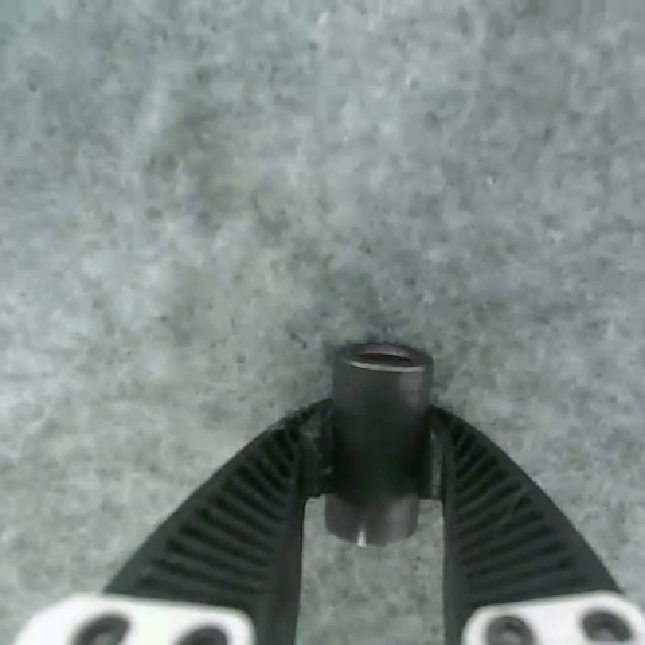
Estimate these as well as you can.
lens-to-black sleeve distance: 10.6 cm.
the black sleeve physical width: 1.8 cm.
the black sleeve max extent: 3.7 cm.
